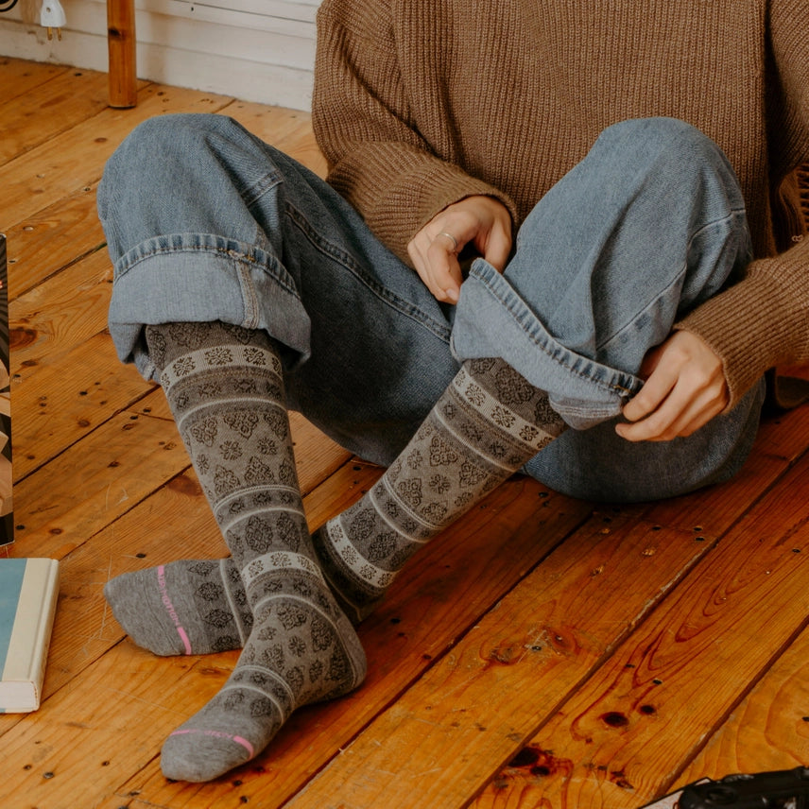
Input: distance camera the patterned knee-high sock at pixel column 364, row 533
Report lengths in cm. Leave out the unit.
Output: 155.5
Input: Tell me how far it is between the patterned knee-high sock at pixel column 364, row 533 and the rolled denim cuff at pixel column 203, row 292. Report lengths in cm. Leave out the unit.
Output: 25.1
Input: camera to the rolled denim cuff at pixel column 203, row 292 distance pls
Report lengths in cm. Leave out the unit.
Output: 148.6
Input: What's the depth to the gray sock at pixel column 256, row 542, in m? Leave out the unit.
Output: 1.475
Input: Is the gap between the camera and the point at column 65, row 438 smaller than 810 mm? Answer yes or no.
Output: no
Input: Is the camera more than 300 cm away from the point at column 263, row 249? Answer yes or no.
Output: no
